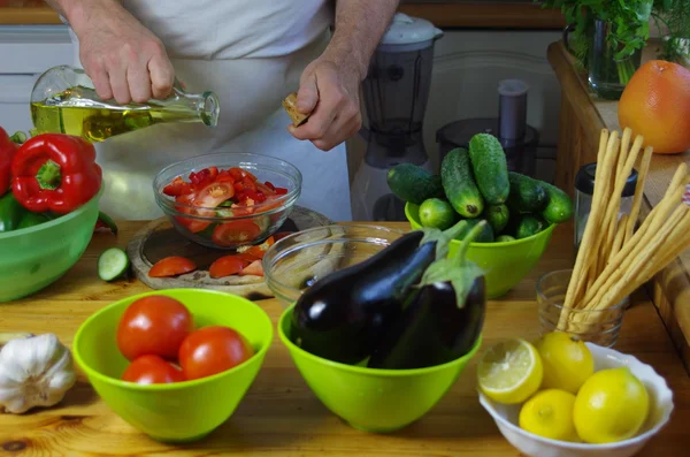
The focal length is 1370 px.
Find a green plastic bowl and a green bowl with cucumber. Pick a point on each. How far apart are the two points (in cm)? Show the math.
Green plastic bowl: at (373, 386), depth: about 108.7 cm
Green bowl with cucumber: at (484, 200), depth: about 130.6 cm
Gap in the image plane: about 18.7 cm
Depth gap = 130.6 - 108.7 = 21.9 cm
Straight-line distance = sqrt(gap in the image plane^2 + depth gap^2) = sqrt(18.7^2 + 21.9^2) = 28.8 cm
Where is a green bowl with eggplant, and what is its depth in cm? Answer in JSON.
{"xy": [389, 332], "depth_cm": 109.2}
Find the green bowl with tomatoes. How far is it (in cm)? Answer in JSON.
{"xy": [174, 397], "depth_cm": 107.9}
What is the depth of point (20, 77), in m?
2.369
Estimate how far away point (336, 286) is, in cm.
108.5
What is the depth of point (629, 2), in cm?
158.9
